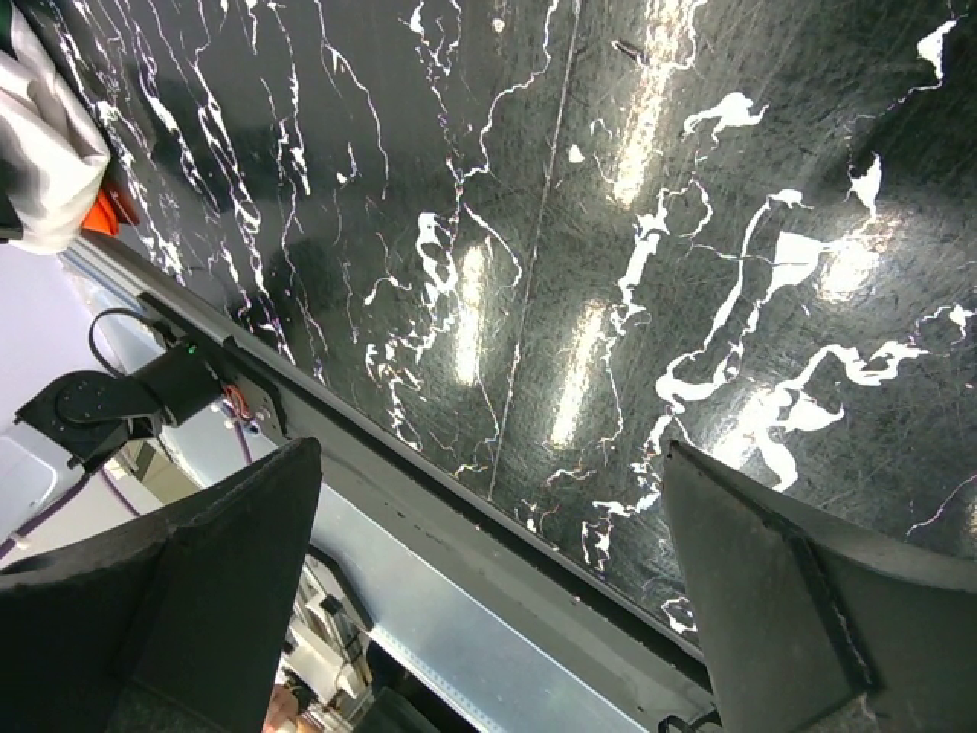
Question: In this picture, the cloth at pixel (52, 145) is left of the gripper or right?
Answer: left

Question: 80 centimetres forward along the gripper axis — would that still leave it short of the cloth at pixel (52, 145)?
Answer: no

